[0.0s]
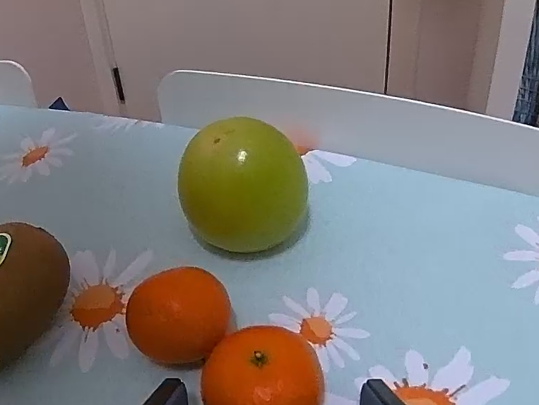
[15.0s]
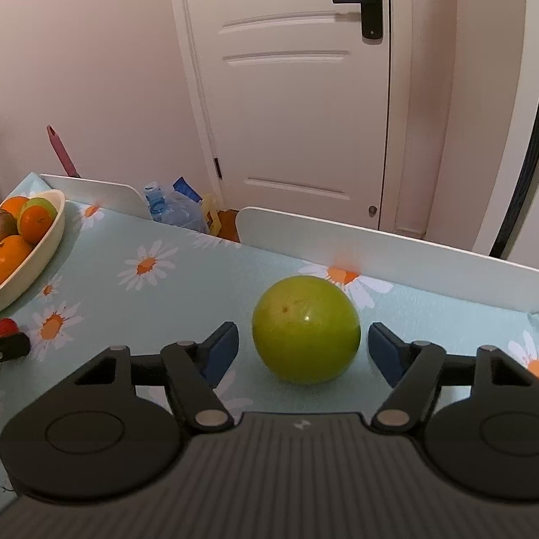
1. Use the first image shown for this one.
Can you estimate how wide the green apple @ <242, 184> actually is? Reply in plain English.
The green apple @ <242, 184>: about 2.0 inches.
